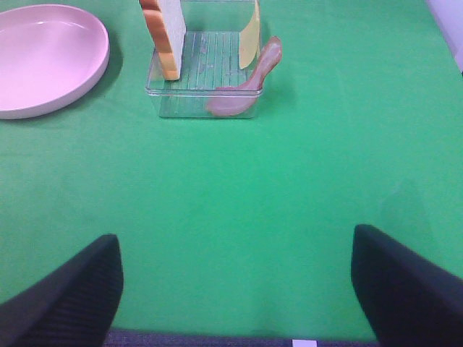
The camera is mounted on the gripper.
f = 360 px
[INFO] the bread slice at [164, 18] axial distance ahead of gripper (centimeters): 33.2
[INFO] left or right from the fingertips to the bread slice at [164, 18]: left
